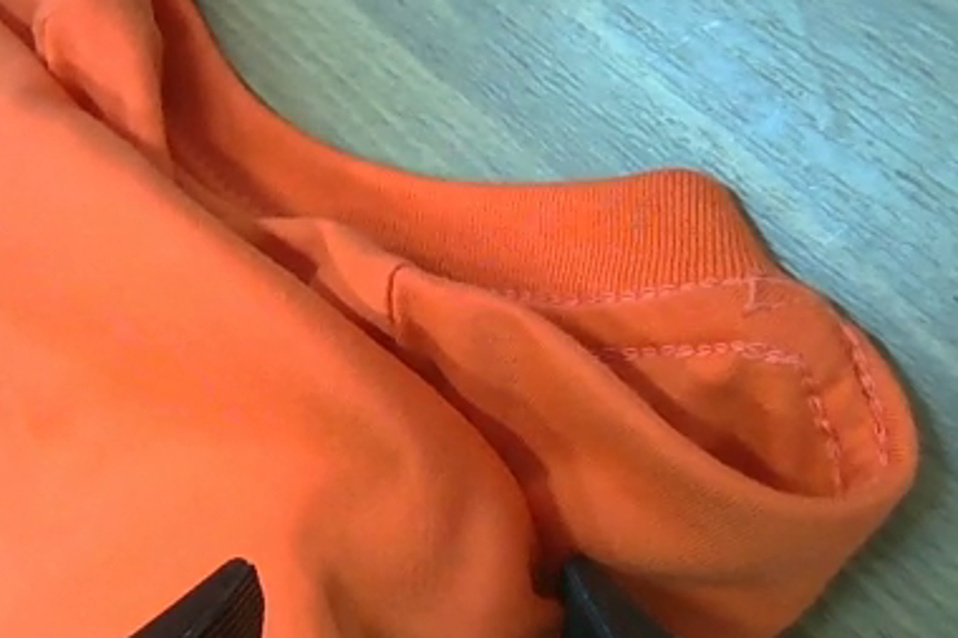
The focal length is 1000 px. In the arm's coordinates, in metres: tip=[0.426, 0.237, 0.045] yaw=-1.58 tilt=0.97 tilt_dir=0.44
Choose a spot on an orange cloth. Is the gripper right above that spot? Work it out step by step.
Orange cloth: pixel (86, 336)
Spot straight below the gripper: (406, 579)
Offset right in the image: about -0.065 m
Offset up in the image: about 0.039 m
Image right, in the arm's axes = (cos(yaw), sin(yaw)) = (cos(-1.58), sin(-1.58)) = (-0.009, -1.000)
Image up, in the arm's axes = (-sin(yaw), cos(yaw)) = (1.000, -0.009)
Move = offset right * image right + offset up * image up = -0.065 * (-0.009, -1.000) + 0.039 * (1.000, -0.009) = (0.040, 0.065) m
Target = tip + move = (0.426, 0.237) + (0.040, 0.065) = (0.466, 0.302) m
Length of the move = sqrt(0.040^2 + 0.065^2) = 0.076 m
Lined up (within 0.02 m)? 0.076 >= 0.02, so no
